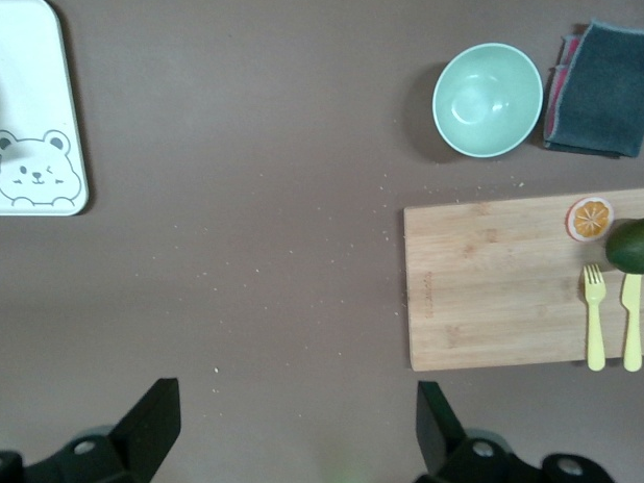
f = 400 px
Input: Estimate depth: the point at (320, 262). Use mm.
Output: 555 millimeters
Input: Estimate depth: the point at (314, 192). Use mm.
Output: 530 millimeters
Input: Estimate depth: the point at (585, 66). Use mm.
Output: 459 millimeters
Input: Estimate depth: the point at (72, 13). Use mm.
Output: 492 millimeters
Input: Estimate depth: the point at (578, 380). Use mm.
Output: 576 millimeters
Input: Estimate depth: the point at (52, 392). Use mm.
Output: 633 millimeters
